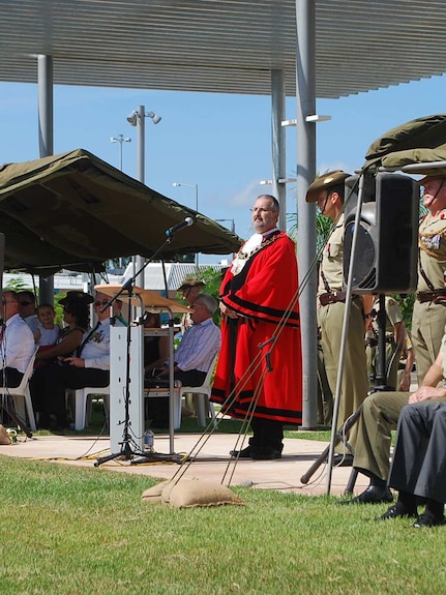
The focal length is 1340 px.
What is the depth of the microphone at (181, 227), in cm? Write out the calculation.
Edge pixels: (165, 235), (193, 218)
Real span across the view ≈ 24.5 cm
Span in the image = √((193 - 165)² + (235 - 218)²) = 33 px
Distance = focal length × real span / span in the image = 1340 × 24.5 / 33 = 994.8 cm
